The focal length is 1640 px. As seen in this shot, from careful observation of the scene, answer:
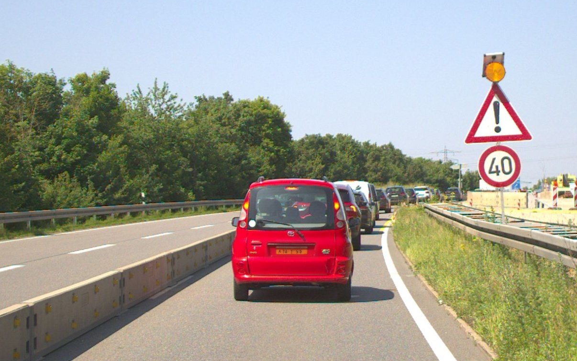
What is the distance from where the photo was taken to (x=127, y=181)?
78.7 metres

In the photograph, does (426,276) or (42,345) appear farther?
(426,276)

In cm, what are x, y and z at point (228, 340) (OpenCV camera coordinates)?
(-61, 162, 1673)

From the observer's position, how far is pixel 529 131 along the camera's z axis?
2771cm

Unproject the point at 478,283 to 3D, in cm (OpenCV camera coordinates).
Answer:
(240, 129, 2068)

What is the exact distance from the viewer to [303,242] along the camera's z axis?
21.6 m

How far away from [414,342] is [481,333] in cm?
97

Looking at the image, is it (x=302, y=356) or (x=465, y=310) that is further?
(x=465, y=310)

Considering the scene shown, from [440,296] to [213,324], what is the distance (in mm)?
5389

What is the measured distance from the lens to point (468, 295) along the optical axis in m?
20.7

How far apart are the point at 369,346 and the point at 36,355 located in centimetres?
403

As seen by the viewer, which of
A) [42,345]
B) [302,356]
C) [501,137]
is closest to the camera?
[42,345]

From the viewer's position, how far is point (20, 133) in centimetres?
6811

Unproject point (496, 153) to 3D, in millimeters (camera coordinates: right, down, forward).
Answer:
(3533, -459, 27742)

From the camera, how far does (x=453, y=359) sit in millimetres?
14748

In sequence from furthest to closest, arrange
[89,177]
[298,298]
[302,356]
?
1. [89,177]
2. [298,298]
3. [302,356]

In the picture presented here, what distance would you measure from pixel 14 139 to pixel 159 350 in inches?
2096

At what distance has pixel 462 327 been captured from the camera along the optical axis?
18.4m

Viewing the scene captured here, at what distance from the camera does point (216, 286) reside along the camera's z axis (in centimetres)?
2543

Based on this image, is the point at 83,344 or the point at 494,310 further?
the point at 494,310

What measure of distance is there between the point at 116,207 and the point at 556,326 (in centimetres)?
5514

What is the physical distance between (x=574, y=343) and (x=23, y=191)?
1900 inches

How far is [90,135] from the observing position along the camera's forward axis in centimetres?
7994
